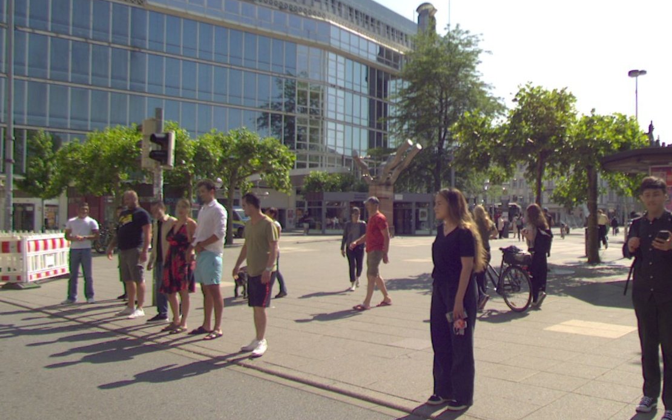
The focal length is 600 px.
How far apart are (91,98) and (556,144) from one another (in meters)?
54.3

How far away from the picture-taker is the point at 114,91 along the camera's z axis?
200 ft

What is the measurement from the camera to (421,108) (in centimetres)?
6215

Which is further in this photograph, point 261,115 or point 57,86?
point 261,115

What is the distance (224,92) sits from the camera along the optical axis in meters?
67.2

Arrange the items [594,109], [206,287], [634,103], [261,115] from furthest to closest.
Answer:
[261,115], [634,103], [594,109], [206,287]

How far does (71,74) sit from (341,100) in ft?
99.7

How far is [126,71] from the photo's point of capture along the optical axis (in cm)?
6114

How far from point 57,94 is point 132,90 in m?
6.42

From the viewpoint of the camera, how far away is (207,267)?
7701 millimetres

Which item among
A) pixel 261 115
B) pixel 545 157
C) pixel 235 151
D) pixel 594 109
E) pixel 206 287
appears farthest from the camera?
pixel 261 115

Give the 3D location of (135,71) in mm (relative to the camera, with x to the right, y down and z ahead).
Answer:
(-19247, -13199, 62104)

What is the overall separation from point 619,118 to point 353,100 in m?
61.9

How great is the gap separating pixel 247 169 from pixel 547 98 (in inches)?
834

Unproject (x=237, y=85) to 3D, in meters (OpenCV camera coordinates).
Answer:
(-10.56, -13.23, 67.85)

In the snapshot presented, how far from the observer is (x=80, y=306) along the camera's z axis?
36.7 ft

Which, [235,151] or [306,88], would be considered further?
[306,88]

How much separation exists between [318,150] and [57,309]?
6256cm

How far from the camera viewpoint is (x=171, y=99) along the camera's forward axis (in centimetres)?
6363

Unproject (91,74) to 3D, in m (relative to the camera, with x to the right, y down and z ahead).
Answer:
(-22.39, -12.29, 59.49)

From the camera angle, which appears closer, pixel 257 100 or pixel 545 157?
pixel 545 157

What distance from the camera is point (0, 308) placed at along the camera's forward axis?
37.3ft

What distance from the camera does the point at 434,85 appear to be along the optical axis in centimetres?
5893
